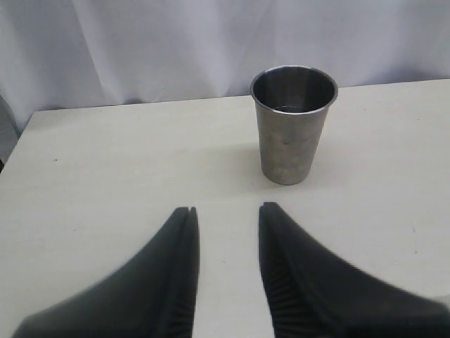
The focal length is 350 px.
- would 5 inches of forward travel leave the gripper short of the cup at (292, 95)
- Yes.
- Does the cup at (292, 95) lie on the left-hand or right-hand side of the gripper?
- I'd say right.
